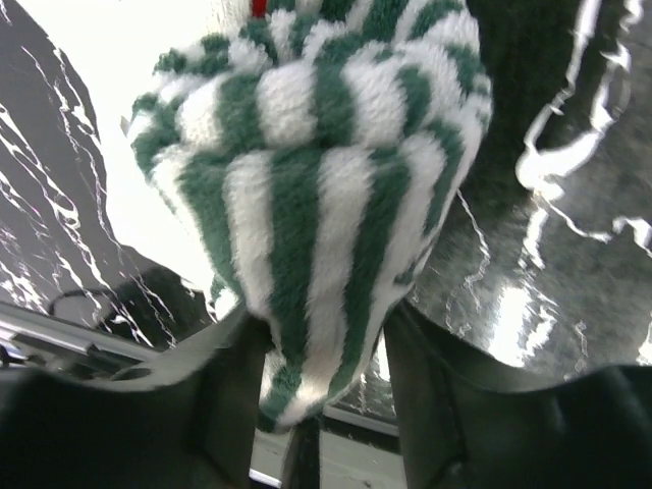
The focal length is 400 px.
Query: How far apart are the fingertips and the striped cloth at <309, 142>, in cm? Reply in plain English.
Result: Estimated at 8.5 cm.
